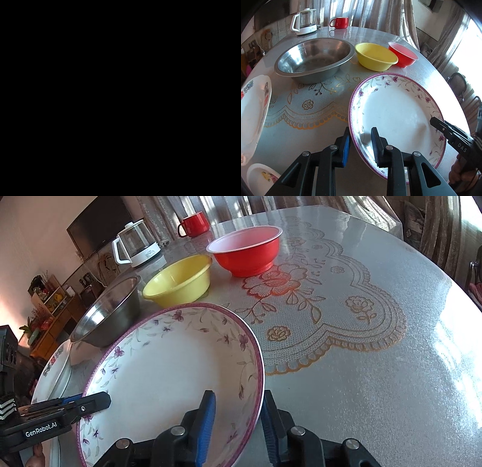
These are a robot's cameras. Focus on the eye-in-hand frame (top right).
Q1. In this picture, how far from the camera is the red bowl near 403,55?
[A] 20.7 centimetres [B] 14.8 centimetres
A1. A

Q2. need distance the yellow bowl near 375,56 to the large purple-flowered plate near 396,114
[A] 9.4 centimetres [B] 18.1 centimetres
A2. B

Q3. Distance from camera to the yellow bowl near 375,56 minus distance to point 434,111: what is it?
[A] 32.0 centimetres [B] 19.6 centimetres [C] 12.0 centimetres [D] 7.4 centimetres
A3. D

